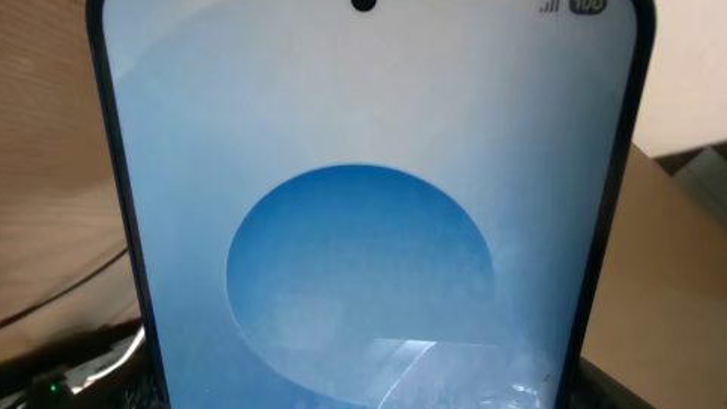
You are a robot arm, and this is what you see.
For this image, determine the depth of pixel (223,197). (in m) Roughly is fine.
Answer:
0.07 m
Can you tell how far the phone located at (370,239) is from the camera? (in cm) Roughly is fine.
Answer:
8 cm
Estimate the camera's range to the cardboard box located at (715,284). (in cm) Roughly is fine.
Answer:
85 cm
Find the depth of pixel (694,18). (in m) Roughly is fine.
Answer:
0.52 m
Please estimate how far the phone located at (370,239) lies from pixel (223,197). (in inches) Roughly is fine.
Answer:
1 in
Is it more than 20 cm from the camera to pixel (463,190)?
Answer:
nope
